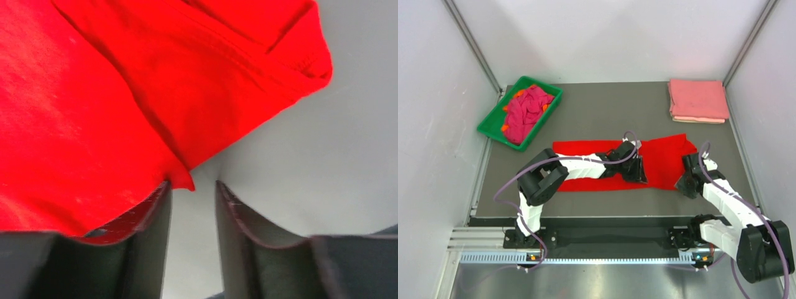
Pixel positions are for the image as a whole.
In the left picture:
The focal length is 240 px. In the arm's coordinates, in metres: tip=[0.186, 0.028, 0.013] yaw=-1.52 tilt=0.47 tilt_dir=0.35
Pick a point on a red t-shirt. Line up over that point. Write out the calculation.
Red t-shirt: at (94, 112)
Where the gripper would land: (192, 184)
Offset right in the picture ~ -0.052 m
Offset up in the picture ~ 0.045 m
Picture right, in the arm's axes = (cos(yaw), sin(yaw)) = (cos(-1.52), sin(-1.52)) = (0.051, -0.999)
Picture up, in the arm's axes = (-sin(yaw), cos(yaw)) = (0.999, 0.051)
Move = offset right * picture right + offset up * picture up = -0.052 * (0.051, -0.999) + 0.045 * (0.999, 0.051) = (0.042, 0.054) m
Goal = tip + move = (0.186, 0.028) + (0.042, 0.054) = (0.228, 0.082) m
Distance to move = sqrt(0.042**2 + 0.054**2) = 0.068 m
Lined up before moving (within 0.02 m)? 0.068 >= 0.02, so no
